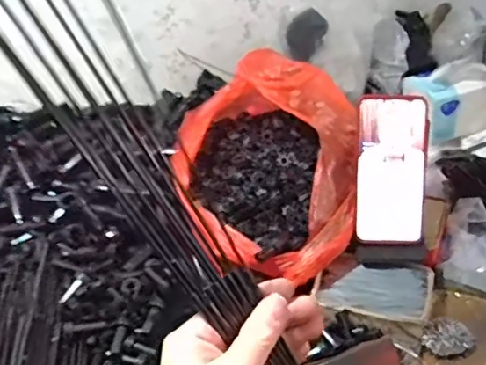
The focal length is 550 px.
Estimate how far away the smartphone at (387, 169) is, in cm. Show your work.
Edge pixels: (394, 95), (390, 244)
Physical size across the view ≈ 16.7 cm
Apparent size = √((394 - 390)² + (244 - 95)²) = 149 px
Distance from the camera = focal length · physical size / apparent size = 550 · 16.7 / 149 = 61.6 cm
